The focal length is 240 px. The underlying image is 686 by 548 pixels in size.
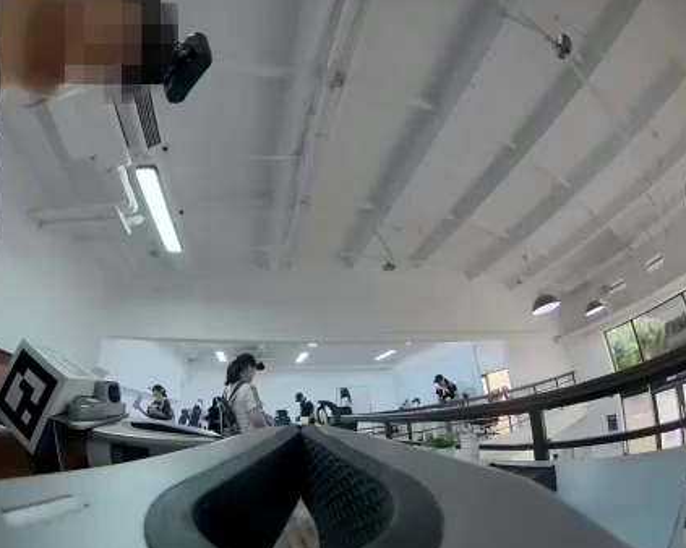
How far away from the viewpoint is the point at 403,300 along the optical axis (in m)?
4.63

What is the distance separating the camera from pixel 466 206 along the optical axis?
3946 millimetres

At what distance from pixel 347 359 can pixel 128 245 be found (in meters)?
4.66

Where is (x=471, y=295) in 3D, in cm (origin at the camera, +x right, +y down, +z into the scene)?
(282.8, 43.1, 522.0)

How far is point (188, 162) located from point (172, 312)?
2324 millimetres

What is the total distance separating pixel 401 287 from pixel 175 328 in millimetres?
4057

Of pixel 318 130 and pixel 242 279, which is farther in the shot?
pixel 242 279

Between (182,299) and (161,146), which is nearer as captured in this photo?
(161,146)

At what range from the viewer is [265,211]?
3.18m

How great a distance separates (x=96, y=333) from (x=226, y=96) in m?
3.73

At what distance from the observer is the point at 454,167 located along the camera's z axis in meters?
3.31

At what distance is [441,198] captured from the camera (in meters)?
3.79

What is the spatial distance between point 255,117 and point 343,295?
301.5 cm

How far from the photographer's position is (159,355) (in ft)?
13.12

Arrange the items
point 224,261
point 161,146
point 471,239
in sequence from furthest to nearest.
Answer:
point 471,239 → point 224,261 → point 161,146

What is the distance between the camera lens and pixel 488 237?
15.220ft

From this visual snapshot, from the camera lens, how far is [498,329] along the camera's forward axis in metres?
5.08

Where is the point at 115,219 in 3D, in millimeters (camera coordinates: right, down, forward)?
(-2492, -697, 2041)

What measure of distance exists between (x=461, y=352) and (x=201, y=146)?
6622 mm

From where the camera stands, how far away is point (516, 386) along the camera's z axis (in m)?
4.74

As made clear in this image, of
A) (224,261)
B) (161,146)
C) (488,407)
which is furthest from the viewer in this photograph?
(224,261)

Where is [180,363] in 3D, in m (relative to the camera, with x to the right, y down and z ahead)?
(-3.640, 2.004, 4.540)

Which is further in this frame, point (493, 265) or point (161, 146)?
point (493, 265)
